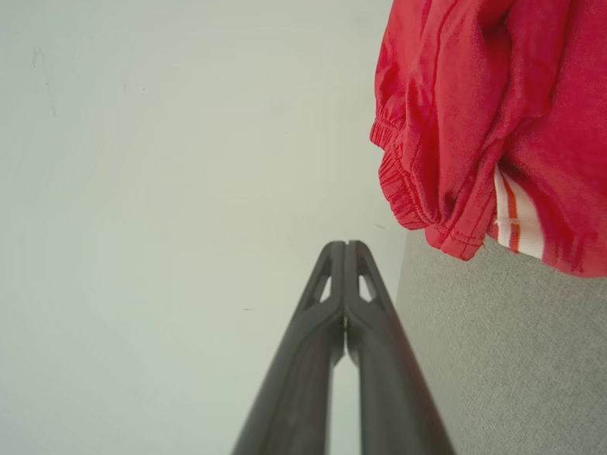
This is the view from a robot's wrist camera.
Give the 3D distance separating the garment near column 562, row 88 and the spot at column 362, row 121.
1. 24 cm 2. 140 cm 3. 78 cm 4. 43 cm
=> 4
How distant is the spot at column 368, row 210 from the spot at column 44, row 208?
1. 36 cm 2. 51 cm
=> 2
Guess how far the garment near column 562, row 88 is from the lens.
1. 13 cm 2. 22 cm
=> 1
